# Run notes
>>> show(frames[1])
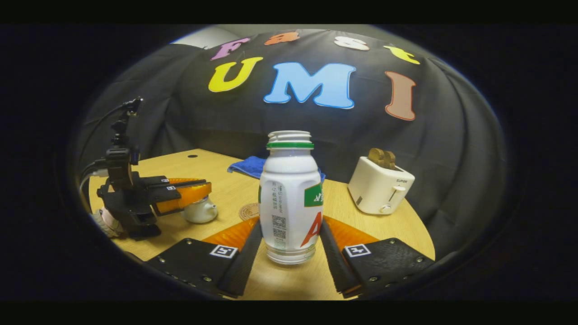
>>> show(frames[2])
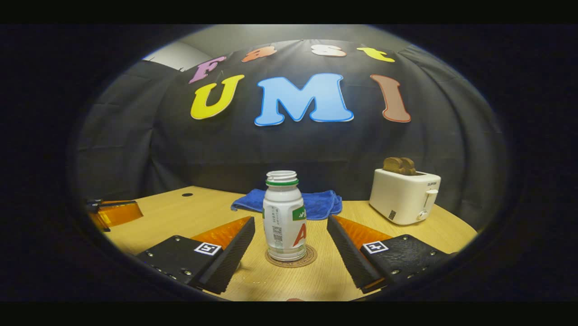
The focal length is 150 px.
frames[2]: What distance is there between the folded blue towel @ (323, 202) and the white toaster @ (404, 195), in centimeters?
25.6

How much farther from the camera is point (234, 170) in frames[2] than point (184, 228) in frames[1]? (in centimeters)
41.3

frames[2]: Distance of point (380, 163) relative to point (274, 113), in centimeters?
44.9

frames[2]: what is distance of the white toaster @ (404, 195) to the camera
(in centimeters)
25.9

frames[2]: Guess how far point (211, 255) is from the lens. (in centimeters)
6.7

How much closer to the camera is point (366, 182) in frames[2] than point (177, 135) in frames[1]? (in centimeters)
22.0

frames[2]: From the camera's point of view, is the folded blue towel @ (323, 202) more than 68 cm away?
no

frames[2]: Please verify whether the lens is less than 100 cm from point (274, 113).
yes

